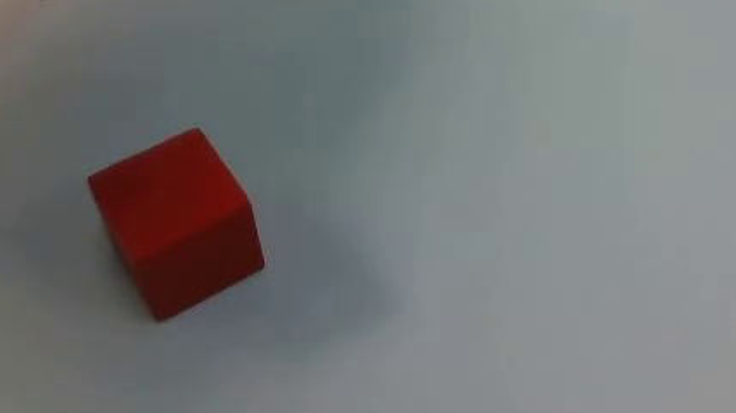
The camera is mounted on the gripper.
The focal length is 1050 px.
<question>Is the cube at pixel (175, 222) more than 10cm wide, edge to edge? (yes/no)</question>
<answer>no</answer>
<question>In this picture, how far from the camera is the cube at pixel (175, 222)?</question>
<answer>~411mm</answer>
